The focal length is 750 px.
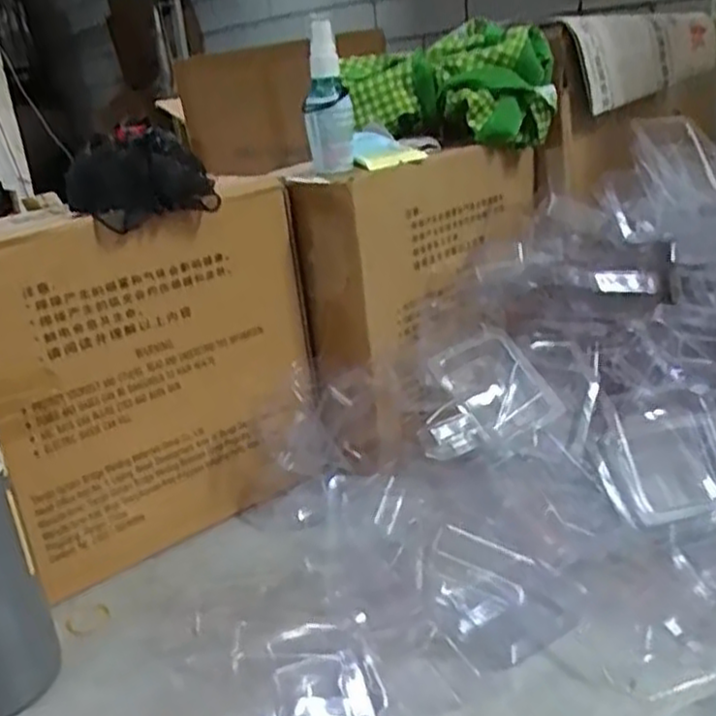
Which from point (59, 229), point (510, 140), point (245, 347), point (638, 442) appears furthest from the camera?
point (510, 140)

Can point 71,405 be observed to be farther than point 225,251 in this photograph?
No

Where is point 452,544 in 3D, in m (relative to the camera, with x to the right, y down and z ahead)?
(0.067, 0.130, 0.528)

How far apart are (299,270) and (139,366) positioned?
0.16m

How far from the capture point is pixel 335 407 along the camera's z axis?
0.63m

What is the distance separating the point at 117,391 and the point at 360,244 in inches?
8.95

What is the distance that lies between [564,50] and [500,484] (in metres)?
0.45

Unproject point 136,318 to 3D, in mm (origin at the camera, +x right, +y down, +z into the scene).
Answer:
(-168, -30, 569)

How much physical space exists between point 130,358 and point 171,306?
0.05m

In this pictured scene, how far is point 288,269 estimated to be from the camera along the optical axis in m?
0.65

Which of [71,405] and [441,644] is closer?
[441,644]

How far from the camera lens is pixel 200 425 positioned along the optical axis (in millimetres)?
625

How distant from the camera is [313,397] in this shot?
0.63 meters

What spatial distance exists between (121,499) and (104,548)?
0.139ft

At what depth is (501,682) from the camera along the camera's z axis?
456mm

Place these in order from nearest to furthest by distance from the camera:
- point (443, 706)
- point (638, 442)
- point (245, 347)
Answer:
point (443, 706), point (638, 442), point (245, 347)

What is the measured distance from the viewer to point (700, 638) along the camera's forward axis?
1.532 feet

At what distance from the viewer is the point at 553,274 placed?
28.19 inches

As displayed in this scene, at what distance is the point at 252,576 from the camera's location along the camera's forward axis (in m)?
0.56

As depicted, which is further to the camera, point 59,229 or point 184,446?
point 184,446

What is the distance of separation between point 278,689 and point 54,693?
0.487 feet

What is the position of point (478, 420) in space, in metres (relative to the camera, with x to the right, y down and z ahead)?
(0.103, 0.053, 0.649)

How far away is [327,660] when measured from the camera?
1.564 ft
